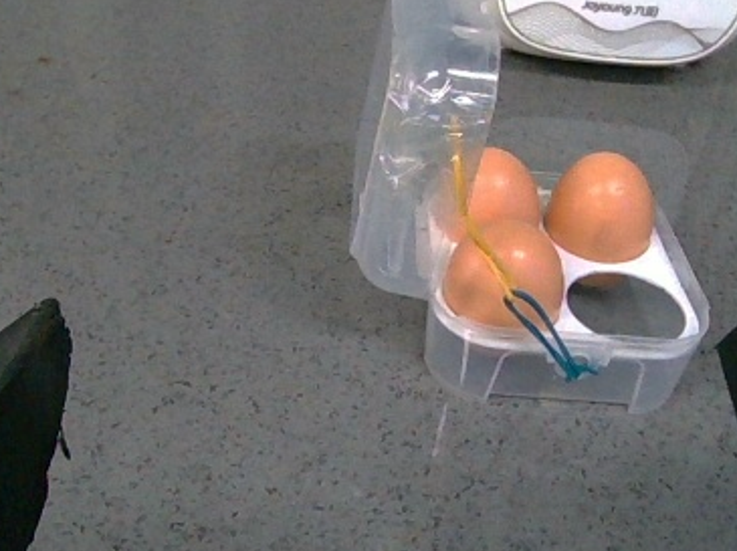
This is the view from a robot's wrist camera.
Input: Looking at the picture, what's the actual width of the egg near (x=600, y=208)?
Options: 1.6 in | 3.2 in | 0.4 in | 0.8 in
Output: 1.6 in
